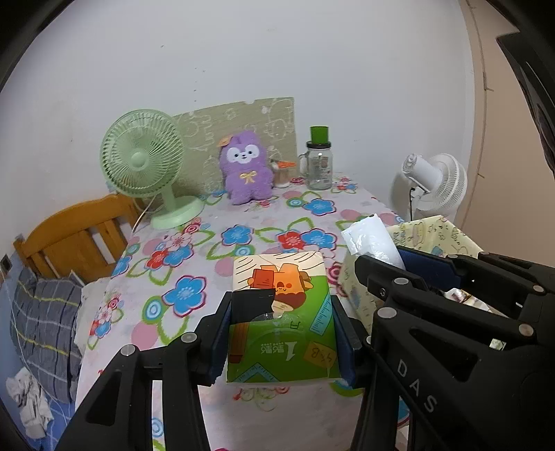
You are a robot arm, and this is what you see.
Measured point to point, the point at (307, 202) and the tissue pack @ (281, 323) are 48.8 centimeters apart.
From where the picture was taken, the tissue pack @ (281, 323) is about 9.3 centimeters away.
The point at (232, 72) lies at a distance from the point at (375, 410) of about 72.1 centimeters.
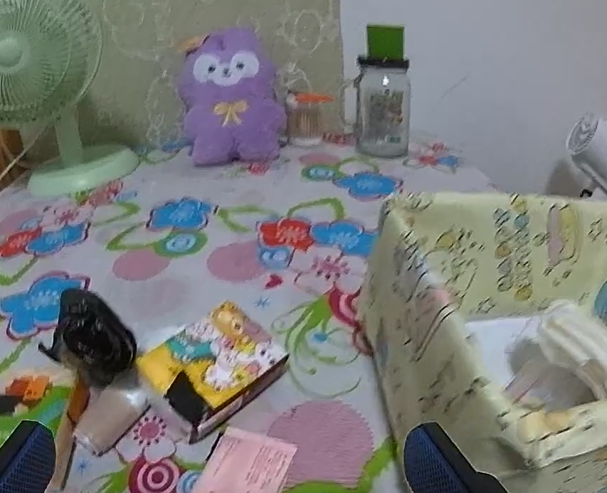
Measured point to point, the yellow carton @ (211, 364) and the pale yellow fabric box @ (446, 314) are 12.8 centimeters apart.
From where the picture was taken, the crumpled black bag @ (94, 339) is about 19.4 centimeters away.
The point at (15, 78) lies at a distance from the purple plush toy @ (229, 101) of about 27.5 centimeters.
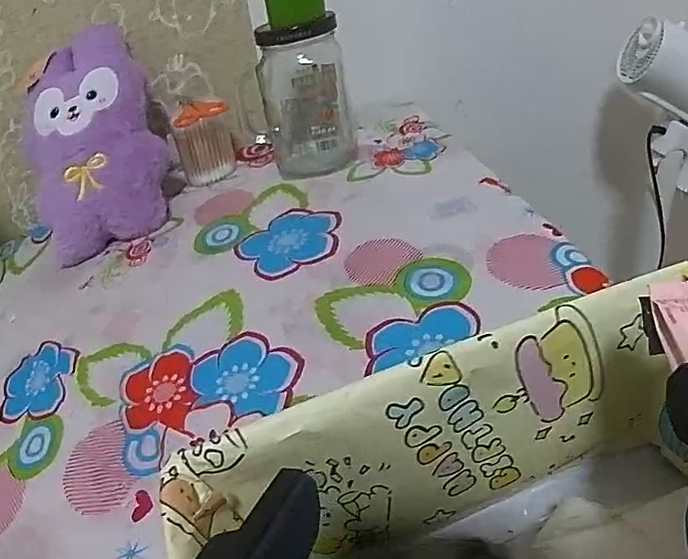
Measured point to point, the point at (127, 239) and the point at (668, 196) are 61.7 centimeters apart.
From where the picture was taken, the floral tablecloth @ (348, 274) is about 37.8 centimeters away.
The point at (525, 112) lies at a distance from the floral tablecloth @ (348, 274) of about 43.8 centimeters.
